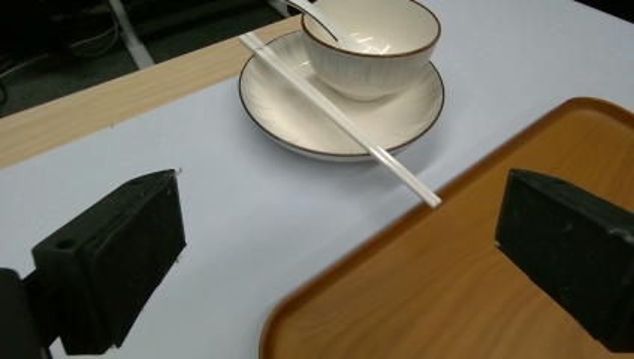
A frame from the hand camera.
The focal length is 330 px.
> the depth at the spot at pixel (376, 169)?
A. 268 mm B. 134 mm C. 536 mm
A
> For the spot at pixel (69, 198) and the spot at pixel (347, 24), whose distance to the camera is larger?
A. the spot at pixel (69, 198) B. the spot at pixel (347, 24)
B
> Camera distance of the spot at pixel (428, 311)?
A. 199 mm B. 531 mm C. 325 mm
A
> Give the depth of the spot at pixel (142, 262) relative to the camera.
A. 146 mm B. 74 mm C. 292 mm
B
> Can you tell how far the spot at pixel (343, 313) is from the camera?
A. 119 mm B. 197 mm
B
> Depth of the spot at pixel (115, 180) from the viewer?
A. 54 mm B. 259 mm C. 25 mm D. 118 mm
B
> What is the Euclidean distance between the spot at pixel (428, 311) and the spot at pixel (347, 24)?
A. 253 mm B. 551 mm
A
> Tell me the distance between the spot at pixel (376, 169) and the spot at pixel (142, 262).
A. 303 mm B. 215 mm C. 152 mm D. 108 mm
B
